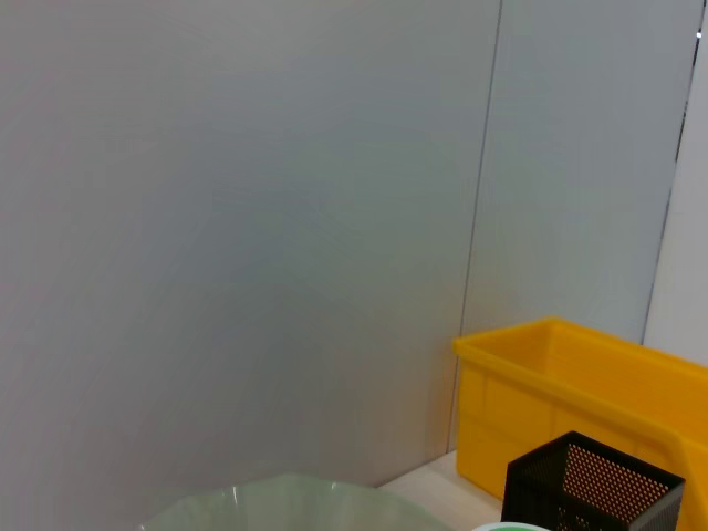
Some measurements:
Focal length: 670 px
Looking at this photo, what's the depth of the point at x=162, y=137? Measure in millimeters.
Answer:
352 mm.
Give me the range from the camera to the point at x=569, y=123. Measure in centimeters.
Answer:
62.8 cm.
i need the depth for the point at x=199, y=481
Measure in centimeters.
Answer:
42.3 cm.
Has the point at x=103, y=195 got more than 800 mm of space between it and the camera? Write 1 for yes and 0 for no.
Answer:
0
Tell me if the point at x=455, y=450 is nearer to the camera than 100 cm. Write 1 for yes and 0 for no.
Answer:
1
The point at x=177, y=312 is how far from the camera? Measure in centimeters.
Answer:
38.4 cm.
